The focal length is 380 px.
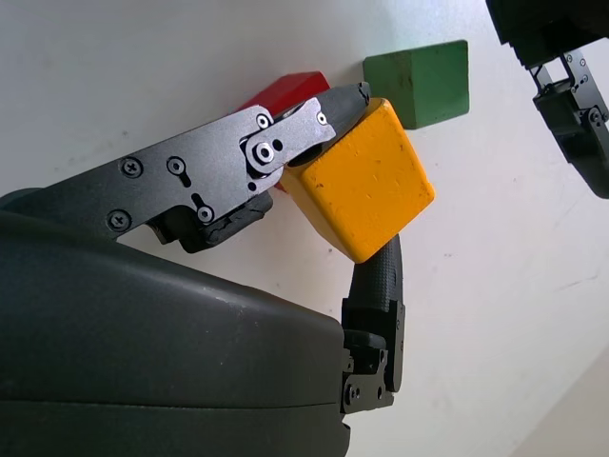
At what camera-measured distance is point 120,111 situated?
0.185 m

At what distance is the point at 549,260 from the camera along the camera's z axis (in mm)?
422

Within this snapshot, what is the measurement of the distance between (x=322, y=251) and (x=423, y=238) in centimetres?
9.6

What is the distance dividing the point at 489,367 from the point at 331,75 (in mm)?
368

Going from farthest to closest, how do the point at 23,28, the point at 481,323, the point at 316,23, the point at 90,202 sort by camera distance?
the point at 481,323, the point at 316,23, the point at 23,28, the point at 90,202

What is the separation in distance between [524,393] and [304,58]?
48.9 cm

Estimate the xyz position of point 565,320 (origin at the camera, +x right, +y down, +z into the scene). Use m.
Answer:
(0.323, 0.116, 0.473)

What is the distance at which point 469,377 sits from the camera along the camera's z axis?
41.1 cm

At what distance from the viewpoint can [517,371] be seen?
45.2 centimetres

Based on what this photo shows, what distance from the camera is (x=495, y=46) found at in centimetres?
30.0

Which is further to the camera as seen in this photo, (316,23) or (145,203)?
(316,23)

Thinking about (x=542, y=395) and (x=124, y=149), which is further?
(x=542, y=395)

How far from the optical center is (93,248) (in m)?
0.053

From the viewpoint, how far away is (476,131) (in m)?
0.317

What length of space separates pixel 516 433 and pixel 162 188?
23.22 inches

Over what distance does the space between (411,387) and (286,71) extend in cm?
31.3

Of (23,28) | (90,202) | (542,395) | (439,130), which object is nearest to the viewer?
(90,202)

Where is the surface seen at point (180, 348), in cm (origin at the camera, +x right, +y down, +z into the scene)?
(-2.1, 1.9, 6.0)

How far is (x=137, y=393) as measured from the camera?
55 millimetres

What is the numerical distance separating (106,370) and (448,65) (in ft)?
0.779

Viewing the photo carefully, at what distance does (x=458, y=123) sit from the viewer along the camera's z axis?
304mm

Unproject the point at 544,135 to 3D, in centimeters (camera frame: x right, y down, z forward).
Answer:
(22.7, -9.2, 36.2)

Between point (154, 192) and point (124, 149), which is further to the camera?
point (124, 149)
